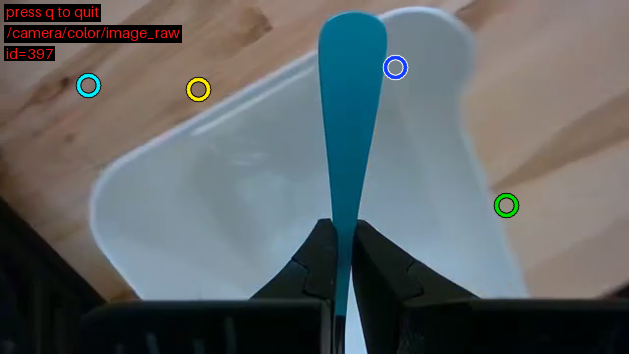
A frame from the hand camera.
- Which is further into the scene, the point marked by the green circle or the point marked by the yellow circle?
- The point marked by the green circle
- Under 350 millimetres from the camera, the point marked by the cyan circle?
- Yes
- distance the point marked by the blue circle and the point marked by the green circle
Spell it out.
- One hundred fourteen millimetres
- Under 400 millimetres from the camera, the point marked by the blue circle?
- Yes
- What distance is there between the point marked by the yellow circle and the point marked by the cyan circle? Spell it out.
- Fifty-seven millimetres
